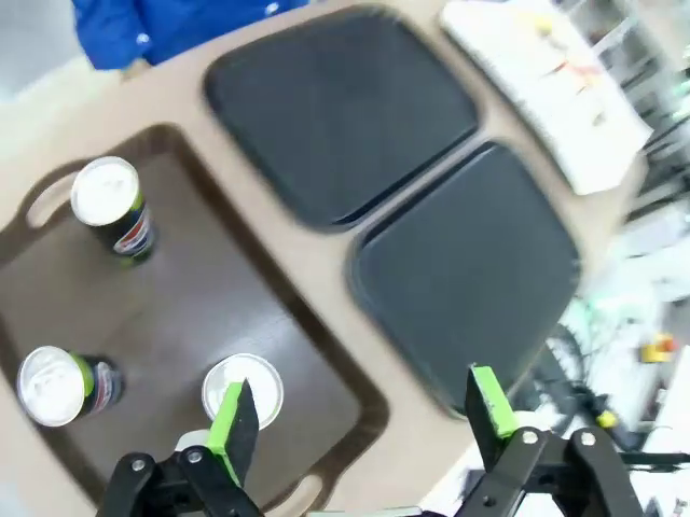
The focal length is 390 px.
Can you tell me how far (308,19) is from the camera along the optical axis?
47.7 centimetres

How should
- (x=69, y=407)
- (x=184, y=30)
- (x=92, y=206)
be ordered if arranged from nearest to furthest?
(x=69, y=407) → (x=92, y=206) → (x=184, y=30)

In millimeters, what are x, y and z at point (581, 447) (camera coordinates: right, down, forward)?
(66, 51, 86)

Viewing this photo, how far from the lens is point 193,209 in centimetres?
37.4

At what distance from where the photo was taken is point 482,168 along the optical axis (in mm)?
510

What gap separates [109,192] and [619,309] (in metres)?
1.00

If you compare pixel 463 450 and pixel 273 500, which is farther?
pixel 463 450

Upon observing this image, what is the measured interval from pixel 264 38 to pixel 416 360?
44.4cm

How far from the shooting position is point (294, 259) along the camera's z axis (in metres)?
0.40

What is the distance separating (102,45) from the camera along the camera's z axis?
425mm

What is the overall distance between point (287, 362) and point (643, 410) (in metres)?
0.96

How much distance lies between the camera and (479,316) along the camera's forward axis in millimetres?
453

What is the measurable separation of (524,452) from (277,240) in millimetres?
339

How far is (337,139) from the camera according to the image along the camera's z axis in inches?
17.53

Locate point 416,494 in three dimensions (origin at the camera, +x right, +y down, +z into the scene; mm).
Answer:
(79, 255, 374)

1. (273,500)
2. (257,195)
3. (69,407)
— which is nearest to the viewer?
(69,407)

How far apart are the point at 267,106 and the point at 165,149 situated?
13.0 centimetres

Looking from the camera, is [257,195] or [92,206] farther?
[257,195]

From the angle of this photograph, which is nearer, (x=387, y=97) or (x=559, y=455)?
(x=559, y=455)

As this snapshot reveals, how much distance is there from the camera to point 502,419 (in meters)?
0.10

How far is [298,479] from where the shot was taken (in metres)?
0.34

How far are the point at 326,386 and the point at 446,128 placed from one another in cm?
36.9

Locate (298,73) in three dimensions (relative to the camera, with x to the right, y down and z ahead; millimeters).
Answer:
(-59, -239, 450)
